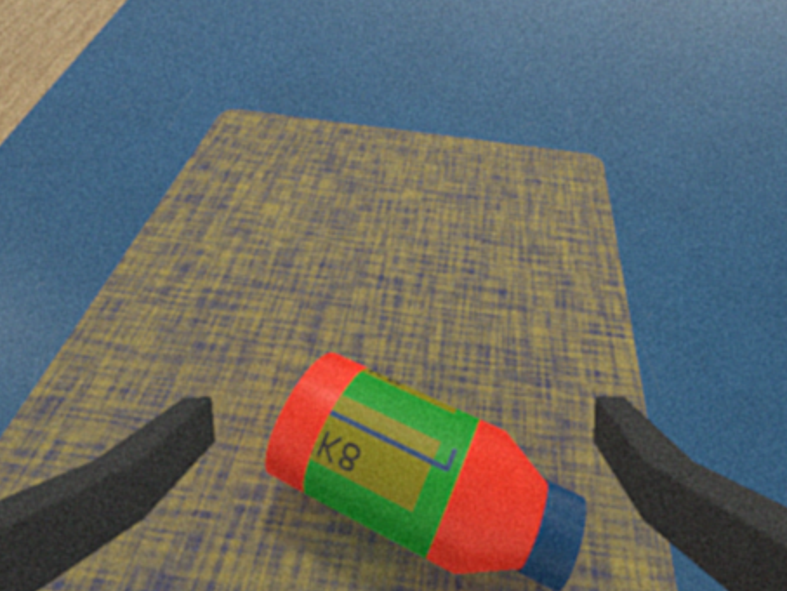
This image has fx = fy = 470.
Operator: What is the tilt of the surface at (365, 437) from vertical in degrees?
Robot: Roughly 79 degrees
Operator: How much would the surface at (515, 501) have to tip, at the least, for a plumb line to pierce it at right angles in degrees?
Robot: Roughly 28 degrees
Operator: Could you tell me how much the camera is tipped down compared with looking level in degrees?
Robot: Roughly 56 degrees
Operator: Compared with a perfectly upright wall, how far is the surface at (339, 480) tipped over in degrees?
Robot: Roughly 40 degrees
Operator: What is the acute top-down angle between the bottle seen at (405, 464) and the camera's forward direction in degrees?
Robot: Roughly 63 degrees
